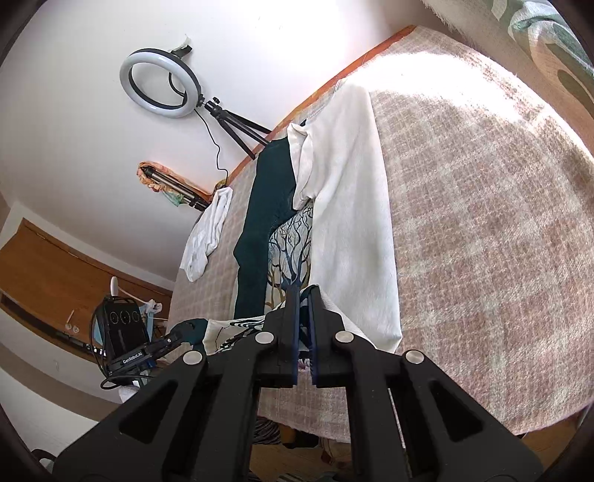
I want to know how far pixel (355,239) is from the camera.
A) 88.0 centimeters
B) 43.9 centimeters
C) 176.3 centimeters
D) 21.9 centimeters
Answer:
D
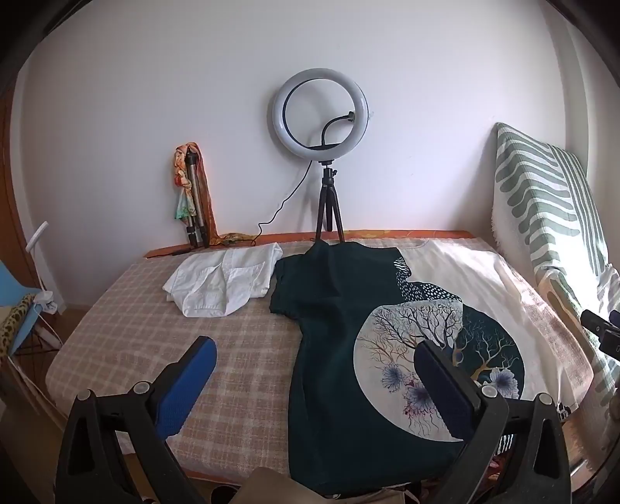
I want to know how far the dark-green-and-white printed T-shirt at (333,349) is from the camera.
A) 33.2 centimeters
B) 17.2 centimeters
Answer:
A
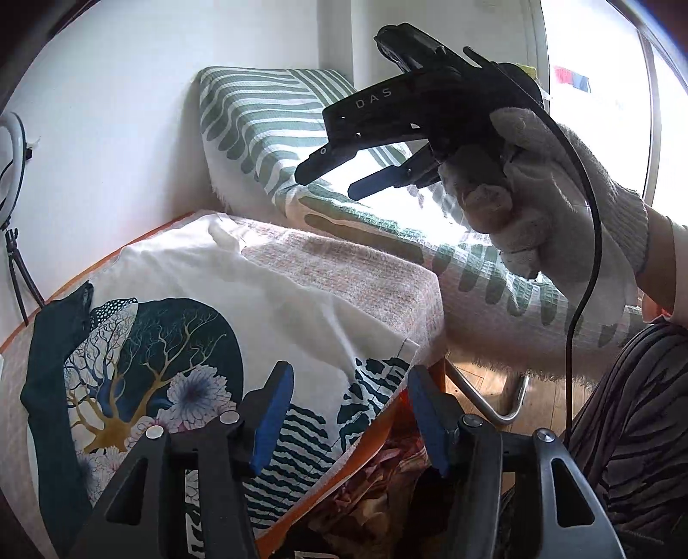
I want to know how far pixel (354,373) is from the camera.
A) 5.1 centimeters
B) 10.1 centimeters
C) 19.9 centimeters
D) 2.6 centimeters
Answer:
C
